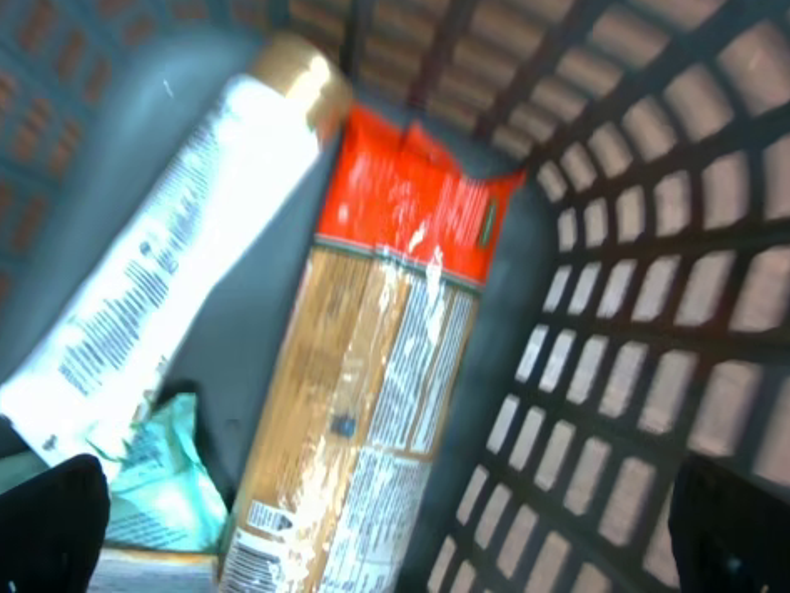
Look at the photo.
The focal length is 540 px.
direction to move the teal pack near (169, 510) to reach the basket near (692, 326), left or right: right
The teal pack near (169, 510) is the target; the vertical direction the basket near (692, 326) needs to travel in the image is down.
